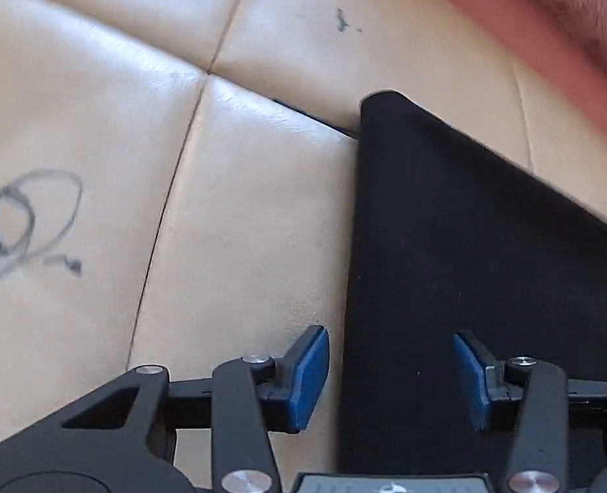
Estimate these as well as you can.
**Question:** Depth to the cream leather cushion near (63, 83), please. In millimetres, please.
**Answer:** ~143 mm

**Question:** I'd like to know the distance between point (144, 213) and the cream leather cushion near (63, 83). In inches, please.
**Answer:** ~2.1 in

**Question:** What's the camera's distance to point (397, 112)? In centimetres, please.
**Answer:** ~20.0 cm

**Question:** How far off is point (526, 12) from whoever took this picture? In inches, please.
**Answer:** ~13.1 in

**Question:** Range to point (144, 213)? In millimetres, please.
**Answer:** ~147 mm

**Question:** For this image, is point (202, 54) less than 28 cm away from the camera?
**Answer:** yes

